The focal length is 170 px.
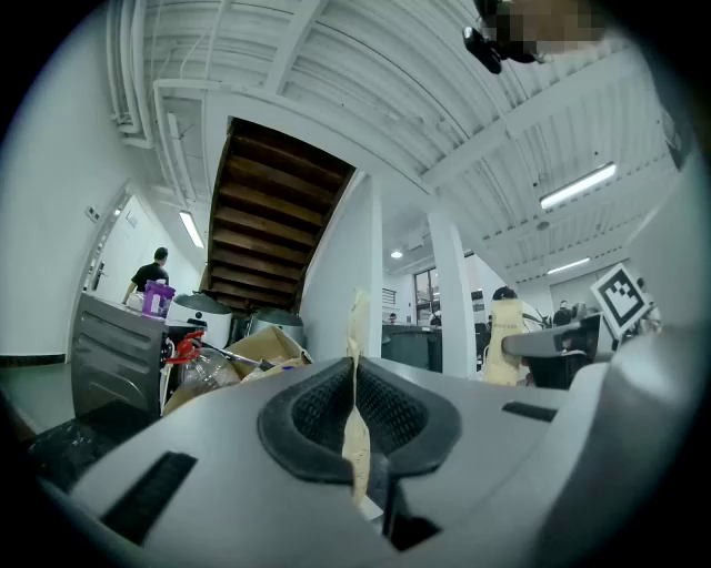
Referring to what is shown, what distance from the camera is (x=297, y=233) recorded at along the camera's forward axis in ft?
6.030

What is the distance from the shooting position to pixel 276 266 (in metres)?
2.057

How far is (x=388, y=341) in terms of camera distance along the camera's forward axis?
115.8 centimetres

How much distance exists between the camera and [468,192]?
1.746 meters

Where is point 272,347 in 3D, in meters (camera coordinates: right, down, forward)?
(-0.473, 0.402, 0.888)

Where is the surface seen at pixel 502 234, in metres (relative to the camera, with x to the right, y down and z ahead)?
(2.587, -0.782, 2.289)

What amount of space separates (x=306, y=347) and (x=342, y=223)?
5.067 feet

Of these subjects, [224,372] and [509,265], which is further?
[509,265]

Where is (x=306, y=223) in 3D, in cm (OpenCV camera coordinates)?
(-53.8, -63.9, 181.4)

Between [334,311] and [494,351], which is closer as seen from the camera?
[494,351]

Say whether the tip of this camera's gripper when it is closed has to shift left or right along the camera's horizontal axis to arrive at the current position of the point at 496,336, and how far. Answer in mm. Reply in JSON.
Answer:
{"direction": "right", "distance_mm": 190}

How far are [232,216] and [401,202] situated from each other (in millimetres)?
4248

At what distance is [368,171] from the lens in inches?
55.16

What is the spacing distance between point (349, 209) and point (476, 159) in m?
1.363

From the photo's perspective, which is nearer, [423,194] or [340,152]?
[340,152]

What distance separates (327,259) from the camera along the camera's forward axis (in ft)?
6.538

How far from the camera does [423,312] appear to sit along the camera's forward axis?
616.8 centimetres

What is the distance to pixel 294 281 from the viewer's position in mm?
2251

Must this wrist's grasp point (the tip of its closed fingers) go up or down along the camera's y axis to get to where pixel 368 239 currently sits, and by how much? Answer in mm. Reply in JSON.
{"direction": "up", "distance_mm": 364}

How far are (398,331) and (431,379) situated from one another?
3.844ft

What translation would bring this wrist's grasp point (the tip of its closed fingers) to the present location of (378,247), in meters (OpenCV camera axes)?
(0.174, -0.287, 1.101)

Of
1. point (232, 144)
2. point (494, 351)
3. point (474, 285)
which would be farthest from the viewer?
point (474, 285)

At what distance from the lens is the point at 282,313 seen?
149.6 cm

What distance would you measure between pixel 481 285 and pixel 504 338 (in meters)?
6.127

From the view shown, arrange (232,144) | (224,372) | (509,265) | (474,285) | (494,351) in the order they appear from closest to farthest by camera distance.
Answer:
(494,351), (224,372), (232,144), (509,265), (474,285)

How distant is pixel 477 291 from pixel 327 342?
233.27 inches

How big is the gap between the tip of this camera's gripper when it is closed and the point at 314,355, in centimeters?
174.9
